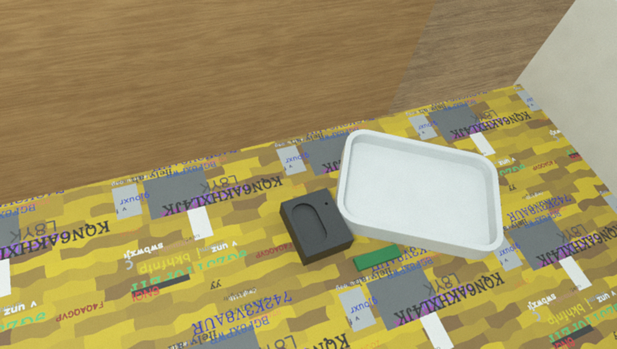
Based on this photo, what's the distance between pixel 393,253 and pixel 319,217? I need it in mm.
120 millimetres
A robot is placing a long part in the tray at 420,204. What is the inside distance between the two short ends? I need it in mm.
235 millimetres
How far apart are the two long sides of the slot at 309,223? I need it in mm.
37 millimetres
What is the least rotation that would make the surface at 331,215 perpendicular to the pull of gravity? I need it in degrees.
0°
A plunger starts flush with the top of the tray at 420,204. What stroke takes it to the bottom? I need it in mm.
25 millimetres
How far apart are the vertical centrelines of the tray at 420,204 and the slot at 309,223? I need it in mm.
191 millimetres
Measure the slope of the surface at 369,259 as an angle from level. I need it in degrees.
0°
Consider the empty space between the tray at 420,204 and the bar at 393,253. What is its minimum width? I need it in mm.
5 millimetres
